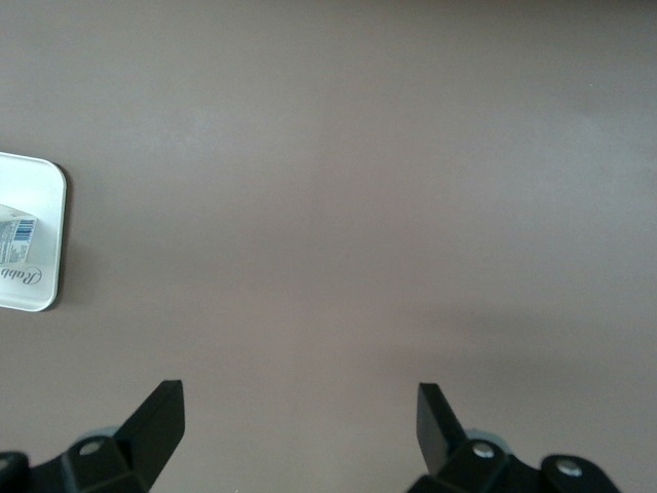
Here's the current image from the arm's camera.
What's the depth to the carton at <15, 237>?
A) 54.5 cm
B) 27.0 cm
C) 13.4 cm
A)
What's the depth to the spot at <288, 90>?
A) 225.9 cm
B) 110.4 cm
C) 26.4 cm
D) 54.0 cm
D)
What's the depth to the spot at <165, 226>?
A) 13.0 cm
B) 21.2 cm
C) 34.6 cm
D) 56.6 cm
D)
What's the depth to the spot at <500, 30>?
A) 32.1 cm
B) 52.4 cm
B)
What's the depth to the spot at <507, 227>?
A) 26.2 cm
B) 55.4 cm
B)
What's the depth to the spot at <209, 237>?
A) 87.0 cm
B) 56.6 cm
B)
